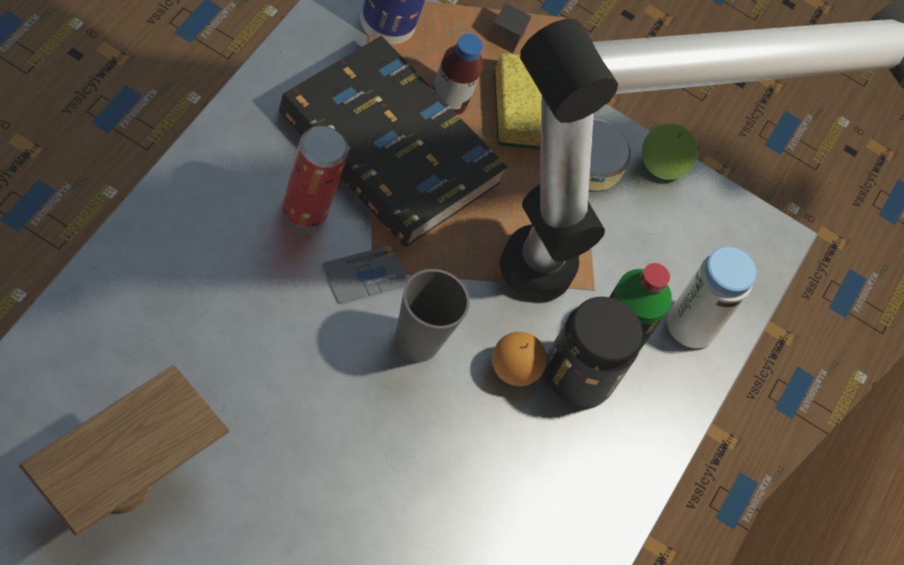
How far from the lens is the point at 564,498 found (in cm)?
195.6

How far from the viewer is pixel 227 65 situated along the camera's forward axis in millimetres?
2891

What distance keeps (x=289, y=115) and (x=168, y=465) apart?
0.508m

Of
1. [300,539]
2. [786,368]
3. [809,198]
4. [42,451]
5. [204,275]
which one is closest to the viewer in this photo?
[42,451]

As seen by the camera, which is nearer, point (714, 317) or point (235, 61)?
point (714, 317)

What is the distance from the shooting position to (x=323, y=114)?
2089 millimetres

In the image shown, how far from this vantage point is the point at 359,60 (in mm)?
2140

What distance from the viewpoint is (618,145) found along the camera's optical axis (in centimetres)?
216.6

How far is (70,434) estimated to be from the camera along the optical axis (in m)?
1.762

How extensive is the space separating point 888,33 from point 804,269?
1132 mm

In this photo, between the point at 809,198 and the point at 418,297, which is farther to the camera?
the point at 809,198

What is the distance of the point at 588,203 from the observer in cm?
198.7

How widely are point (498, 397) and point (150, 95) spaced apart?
1.065 metres

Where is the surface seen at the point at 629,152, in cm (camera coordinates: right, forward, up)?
(21.2, 216.7, 15.5)

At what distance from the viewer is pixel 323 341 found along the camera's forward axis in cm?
198.3

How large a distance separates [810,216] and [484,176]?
107.0 cm

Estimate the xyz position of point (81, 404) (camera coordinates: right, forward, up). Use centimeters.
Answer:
(-38.3, 188.1, -12.6)

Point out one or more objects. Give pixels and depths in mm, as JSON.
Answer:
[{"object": "card", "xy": [364, 274], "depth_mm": 2035}, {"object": "cup", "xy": [432, 307], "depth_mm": 1994}]
